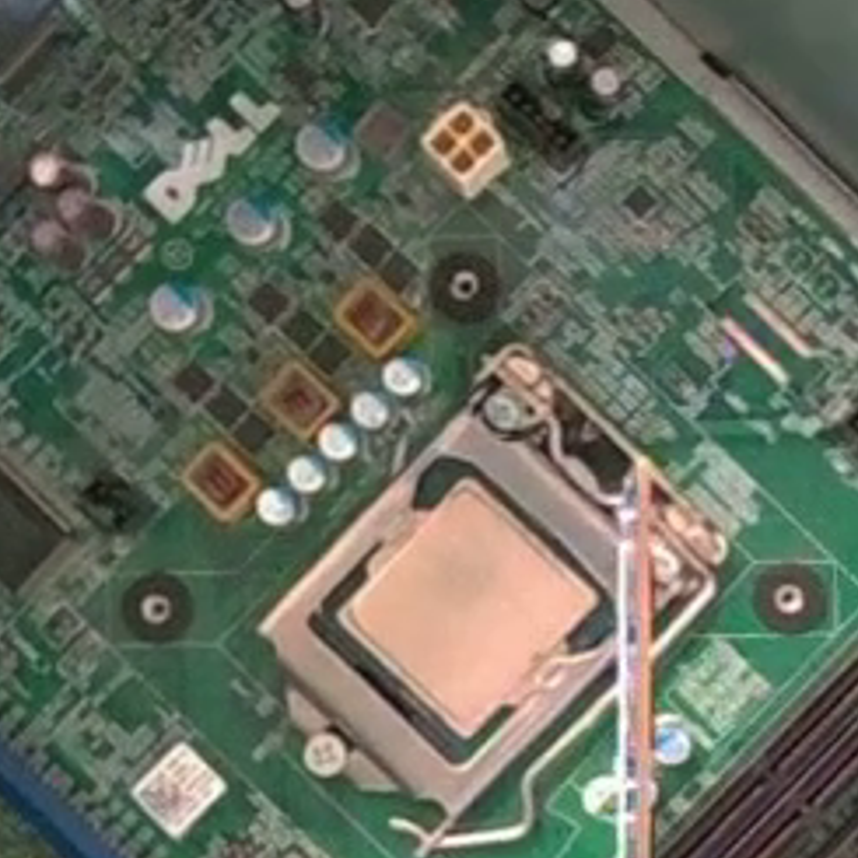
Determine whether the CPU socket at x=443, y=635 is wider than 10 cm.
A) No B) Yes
A
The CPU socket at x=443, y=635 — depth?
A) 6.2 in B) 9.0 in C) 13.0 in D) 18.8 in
B
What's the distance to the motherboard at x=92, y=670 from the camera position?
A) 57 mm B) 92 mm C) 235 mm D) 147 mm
C
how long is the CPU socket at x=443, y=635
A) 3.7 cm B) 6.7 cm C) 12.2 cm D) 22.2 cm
B
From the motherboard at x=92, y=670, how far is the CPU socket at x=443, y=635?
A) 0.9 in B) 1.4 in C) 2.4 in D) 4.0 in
C
